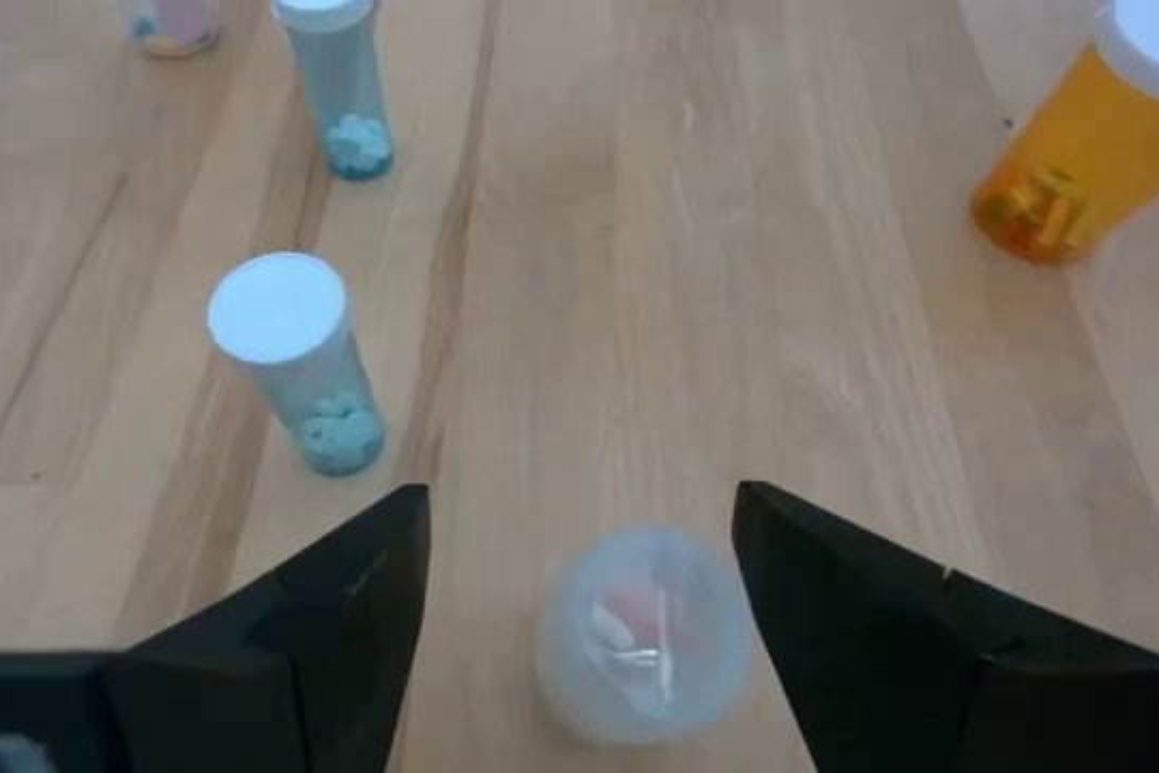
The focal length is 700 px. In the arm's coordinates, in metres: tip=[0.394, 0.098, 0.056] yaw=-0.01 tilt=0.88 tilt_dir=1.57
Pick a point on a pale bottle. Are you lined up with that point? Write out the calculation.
Pale bottle: at (642, 632)
Spot straight below the gripper: (562, 604)
Gap right in the image ≈ 0.018 m
Gap up in the image ≈ -0.007 m
Image right, in the arm's axes = (cos(yaw), sin(yaw)) = (cos(-0.01), sin(-0.01)) = (1.000, -0.010)
Image up, in the arm's axes = (-sin(yaw), cos(yaw)) = (0.010, 1.000)
Move = gap right · image right + gap up · image up = 0.018 · (1.000, -0.010) + (-0.007) · (0.010, 1.000) = (0.018, -0.007) m
Goal = tip + move = (0.394, 0.098) + (0.018, -0.007) = (0.412, 0.091) m
Length of the move = √(0.018² + (-0.007)²) = 0.019 m
Lined up (within 0.02 m)? 0.019 < 0.02, so yes
